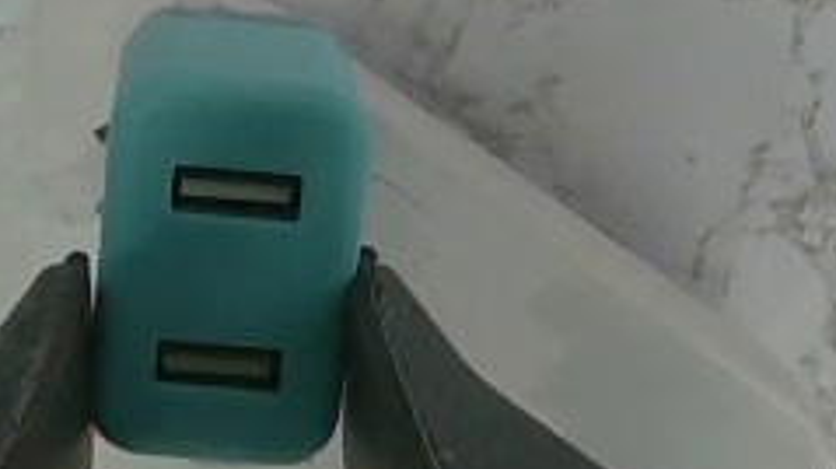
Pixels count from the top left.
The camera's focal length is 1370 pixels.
(1) With zero at the image's left edge, would a horizontal ruler reading at the white power strip exceed one at the teal plug?
Solution: yes
(2) Project the centers of the teal plug and the white power strip onto the image's horizontal axis. Which end of the resulting interval, right or left, comes from the white power strip?
Solution: right
(3) Suppose the white power strip and the teal plug traded spots. Would the white power strip then be farther from the camera than the teal plug?
Solution: no
(4) If each object's y is its pixel distance from the top edge of the image, which is farther from zero, the white power strip or the teal plug?
Solution: the white power strip
(5) Suppose you skip the teal plug except when it is nearer the camera than the white power strip. Do you skip the teal plug?
Solution: no
